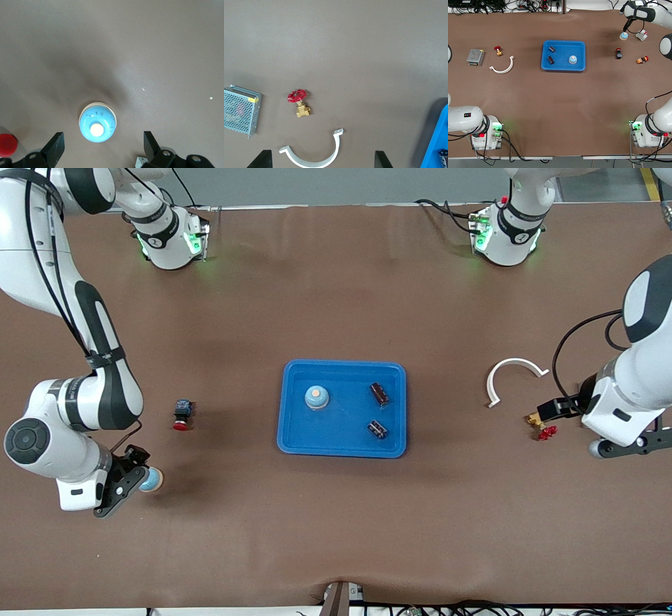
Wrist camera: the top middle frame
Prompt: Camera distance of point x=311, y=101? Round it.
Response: Approx. 19 in.

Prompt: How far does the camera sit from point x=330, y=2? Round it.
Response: Approx. 17 in.

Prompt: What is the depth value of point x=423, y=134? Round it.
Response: Approx. 19 in.

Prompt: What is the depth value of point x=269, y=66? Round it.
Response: Approx. 19 in.

